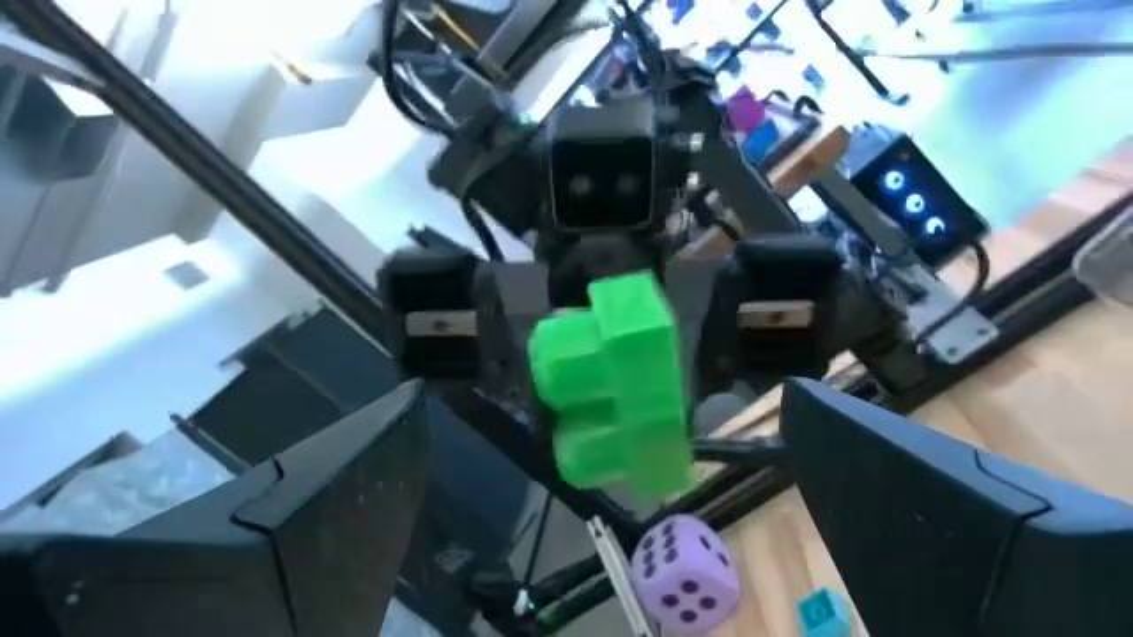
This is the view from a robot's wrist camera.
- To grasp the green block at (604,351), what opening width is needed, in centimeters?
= 3.8
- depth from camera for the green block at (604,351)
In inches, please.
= 5.8
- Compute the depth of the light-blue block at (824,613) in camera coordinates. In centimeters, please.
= 45.6
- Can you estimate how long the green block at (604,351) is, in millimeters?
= 56
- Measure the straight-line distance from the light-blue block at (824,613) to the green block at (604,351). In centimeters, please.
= 43.2
